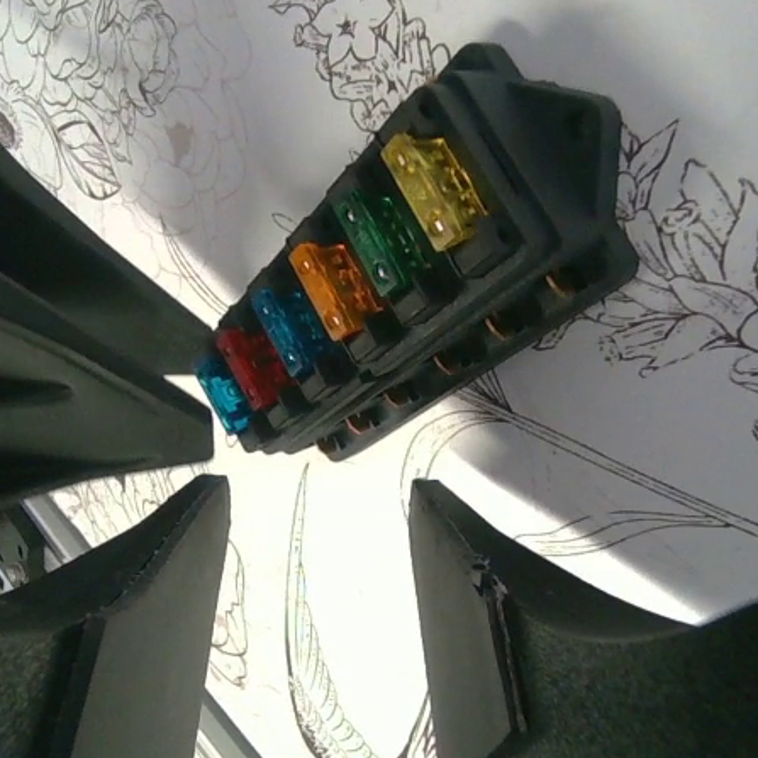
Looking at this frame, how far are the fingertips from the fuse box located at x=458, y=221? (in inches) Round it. Looks like 3 inches.
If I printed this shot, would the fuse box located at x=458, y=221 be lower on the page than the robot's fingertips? No.
